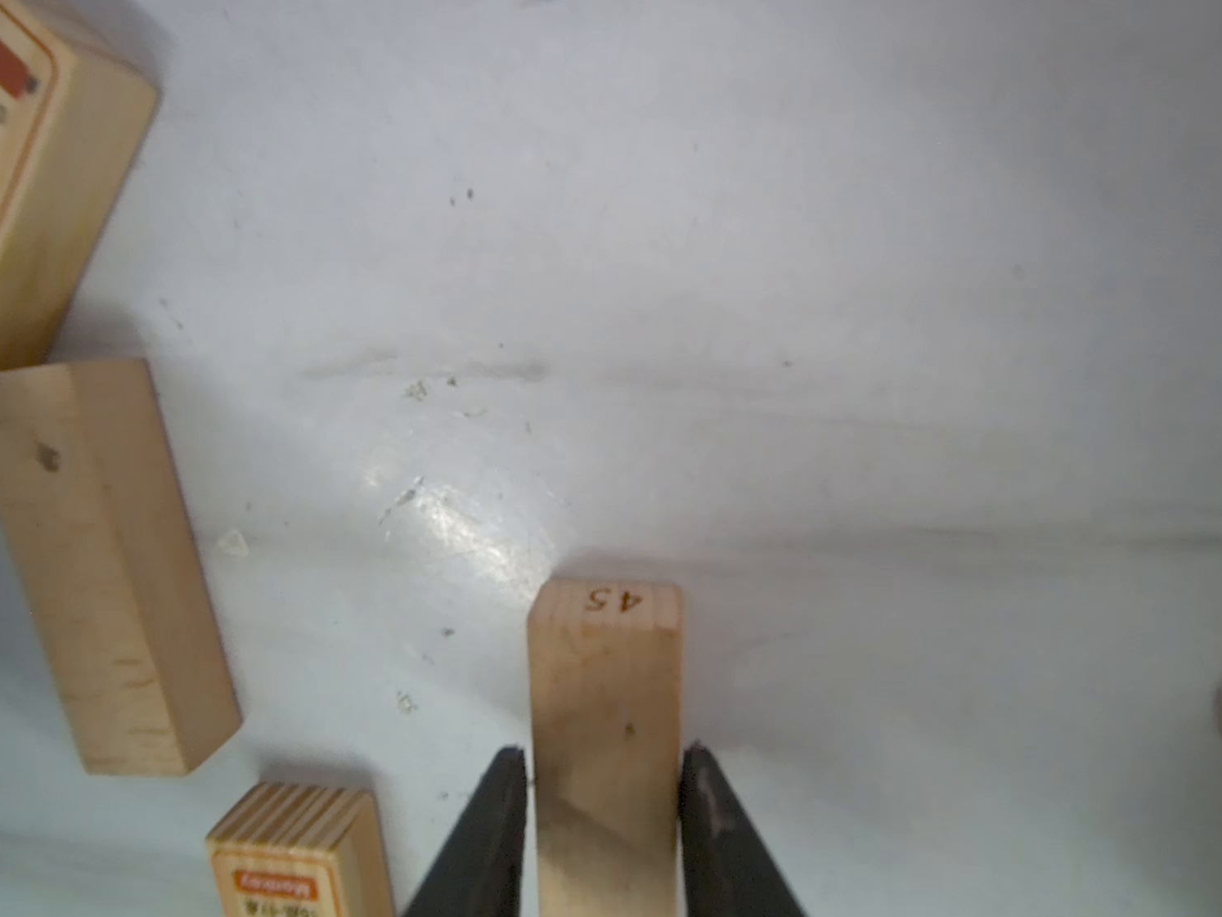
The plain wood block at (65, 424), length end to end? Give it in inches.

Looks like 3 inches.

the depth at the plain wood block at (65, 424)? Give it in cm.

The plain wood block at (65, 424) sits about 9 centimetres away.

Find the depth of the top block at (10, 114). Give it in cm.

That's 8 centimetres.

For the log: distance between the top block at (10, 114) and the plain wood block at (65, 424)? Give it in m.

Somewhere around 0.04 metres.

